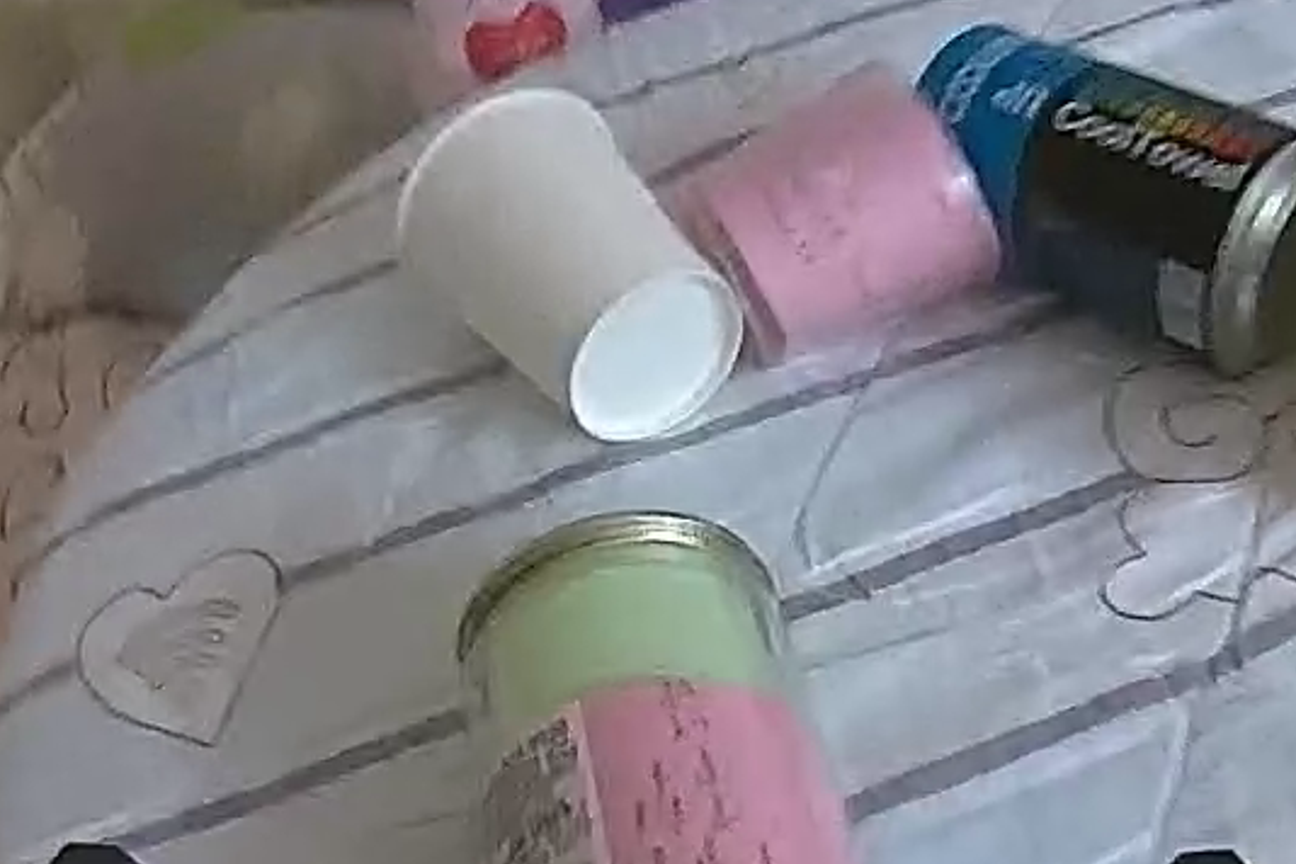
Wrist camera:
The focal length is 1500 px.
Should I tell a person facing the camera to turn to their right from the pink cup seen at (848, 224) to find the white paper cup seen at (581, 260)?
yes
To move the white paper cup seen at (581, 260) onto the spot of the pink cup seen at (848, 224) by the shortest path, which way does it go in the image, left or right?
right
